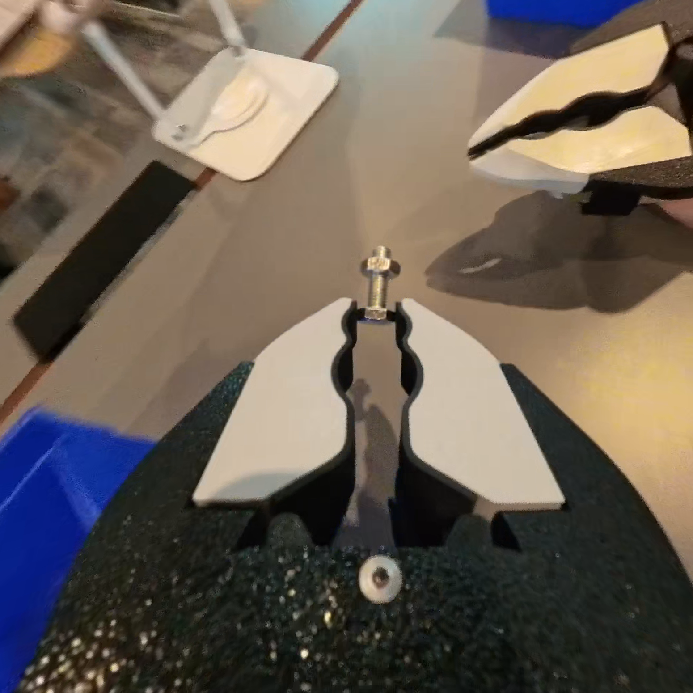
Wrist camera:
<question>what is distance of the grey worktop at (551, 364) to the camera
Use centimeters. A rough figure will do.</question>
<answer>approximately 23 cm</answer>
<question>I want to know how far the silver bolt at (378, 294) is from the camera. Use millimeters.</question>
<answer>approximately 131 mm</answer>
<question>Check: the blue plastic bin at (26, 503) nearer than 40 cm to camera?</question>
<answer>yep</answer>
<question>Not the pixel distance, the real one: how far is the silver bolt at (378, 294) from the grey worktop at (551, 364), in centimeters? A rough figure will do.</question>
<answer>approximately 16 cm</answer>
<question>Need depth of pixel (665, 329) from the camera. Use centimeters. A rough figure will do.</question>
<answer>approximately 21 cm</answer>
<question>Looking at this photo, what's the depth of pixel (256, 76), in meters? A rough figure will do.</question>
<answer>approximately 0.43 m</answer>
